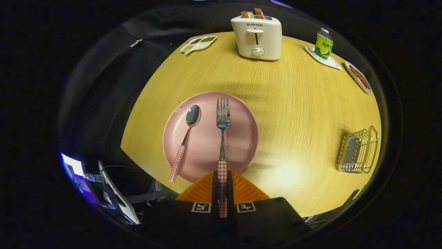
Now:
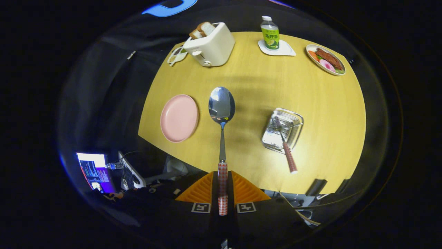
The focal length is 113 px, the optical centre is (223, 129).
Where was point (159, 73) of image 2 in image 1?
[165, 63]
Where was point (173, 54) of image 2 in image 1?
[189, 44]
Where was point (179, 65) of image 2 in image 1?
[199, 55]
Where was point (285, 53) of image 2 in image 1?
[333, 66]
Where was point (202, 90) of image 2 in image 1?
[248, 86]
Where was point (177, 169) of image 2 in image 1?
[167, 189]
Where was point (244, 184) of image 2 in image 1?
on the gripper
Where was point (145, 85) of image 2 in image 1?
[141, 82]
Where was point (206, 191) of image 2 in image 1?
on the gripper
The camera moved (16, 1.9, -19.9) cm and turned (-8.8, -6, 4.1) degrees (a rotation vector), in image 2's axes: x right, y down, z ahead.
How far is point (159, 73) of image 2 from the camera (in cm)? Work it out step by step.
In image 1: (165, 63)
Lens distortion: too large to triangulate
Depth by eye ≈ 58.2 cm
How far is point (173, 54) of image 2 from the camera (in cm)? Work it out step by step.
In image 1: (189, 44)
Lens distortion: too large to triangulate
Depth by eye ≈ 54.3 cm
